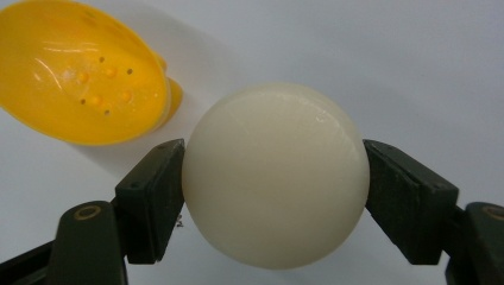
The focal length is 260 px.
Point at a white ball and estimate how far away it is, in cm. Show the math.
Pixel: (275, 170)
Opposite edges: (185, 199), (365, 154)
Size in the image = √((365 - 185)² + (199 - 154)²) = 186 px
Actual size ≈ 6.3 cm
Distance = focal length × actual size / size in the image = 260 × 6.3 / 186 = 8.8 cm
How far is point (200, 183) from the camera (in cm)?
8.8
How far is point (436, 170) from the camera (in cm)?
16.1
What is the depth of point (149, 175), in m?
0.072
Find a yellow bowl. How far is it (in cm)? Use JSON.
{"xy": [88, 90], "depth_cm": 17.6}
